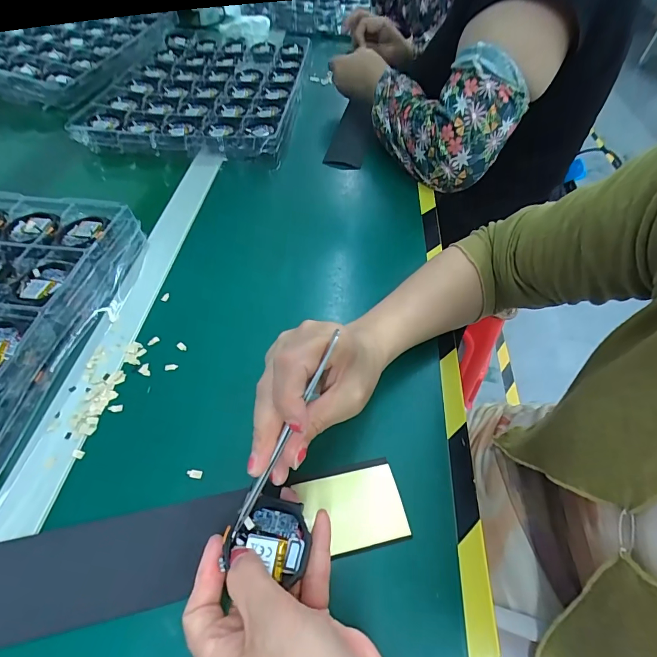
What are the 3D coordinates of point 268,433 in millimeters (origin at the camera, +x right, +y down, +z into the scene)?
(-33, 58, 208)

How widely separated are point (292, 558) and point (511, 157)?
54.6 cm

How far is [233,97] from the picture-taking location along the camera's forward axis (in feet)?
1.99

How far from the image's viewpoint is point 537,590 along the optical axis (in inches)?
12.39

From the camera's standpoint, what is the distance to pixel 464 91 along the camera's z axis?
0.45 meters

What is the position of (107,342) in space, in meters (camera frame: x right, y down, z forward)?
(-0.203, 0.013, 0.347)

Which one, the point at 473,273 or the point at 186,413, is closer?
the point at 186,413

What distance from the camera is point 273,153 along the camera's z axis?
21.01 inches

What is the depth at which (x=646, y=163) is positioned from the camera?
0.22 meters

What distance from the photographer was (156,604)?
233mm

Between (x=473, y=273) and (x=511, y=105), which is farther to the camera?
(x=511, y=105)

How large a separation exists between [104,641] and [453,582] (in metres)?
0.22

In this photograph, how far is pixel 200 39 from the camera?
745 mm

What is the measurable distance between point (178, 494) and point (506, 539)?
0.29m

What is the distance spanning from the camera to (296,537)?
0.22 meters

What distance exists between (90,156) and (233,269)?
0.32 meters

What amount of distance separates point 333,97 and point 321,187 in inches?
7.60

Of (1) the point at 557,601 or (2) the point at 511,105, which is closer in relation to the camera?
(1) the point at 557,601

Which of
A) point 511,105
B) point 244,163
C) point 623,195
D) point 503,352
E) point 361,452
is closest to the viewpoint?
point 623,195

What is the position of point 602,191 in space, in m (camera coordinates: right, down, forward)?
(0.178, -0.089, 0.245)

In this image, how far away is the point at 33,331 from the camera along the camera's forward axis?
30.7 centimetres

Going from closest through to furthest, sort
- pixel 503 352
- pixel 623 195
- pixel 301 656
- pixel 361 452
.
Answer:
pixel 301 656 < pixel 623 195 < pixel 361 452 < pixel 503 352

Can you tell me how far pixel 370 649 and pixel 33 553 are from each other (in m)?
0.22
